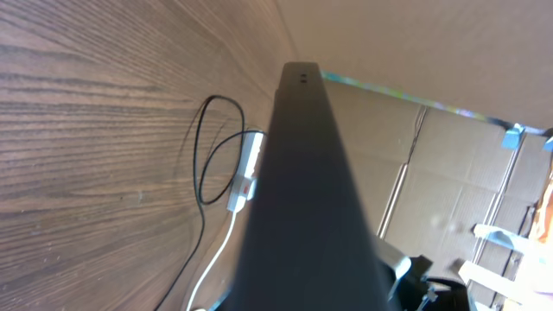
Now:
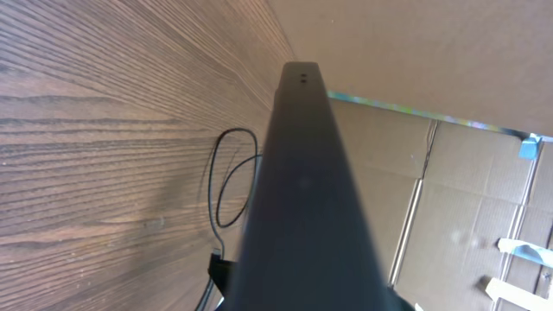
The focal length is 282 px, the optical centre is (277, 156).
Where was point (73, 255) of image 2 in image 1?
[38, 227]
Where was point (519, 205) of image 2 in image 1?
[497, 193]
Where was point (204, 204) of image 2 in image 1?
[186, 179]
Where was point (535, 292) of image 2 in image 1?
[503, 275]
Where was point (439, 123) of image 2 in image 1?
[428, 109]
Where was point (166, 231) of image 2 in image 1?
[144, 205]
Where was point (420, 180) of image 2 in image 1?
[405, 164]
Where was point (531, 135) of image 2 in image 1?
[516, 125]
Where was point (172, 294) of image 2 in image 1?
[151, 269]
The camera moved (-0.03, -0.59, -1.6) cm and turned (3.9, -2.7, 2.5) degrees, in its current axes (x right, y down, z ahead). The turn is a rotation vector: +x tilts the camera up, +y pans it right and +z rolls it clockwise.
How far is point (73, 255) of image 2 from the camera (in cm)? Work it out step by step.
Match in image 1: (38, 227)
Lens distortion: small
Corrected for the turn = (38, 227) rotated by (-3.9, 2.7, -2.5) degrees = (59, 255)
Parallax in x = 59 - 73 = -14 px
Pixels from centre = 59 - 277 = -218 px
Depth = (focal length × move right - pixels from centre × move ahead) / parallax = (282 × (-0.03) - (-218) × (-1.6)) / (-14) = (-8.46 - 348.8) / (-14) = -357.26 / (-14) = 25.5 cm
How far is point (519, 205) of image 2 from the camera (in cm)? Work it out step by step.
Match in image 1: (497, 193)
Lens distortion: small
Corrected for the turn = (497, 193) rotated by (-3.9, 2.7, -2.5) degrees = (524, 204)
Parallax in x = 524 - 519 = 5 px, too small to triangulate
Estimated depth ≈ 88.1 cm
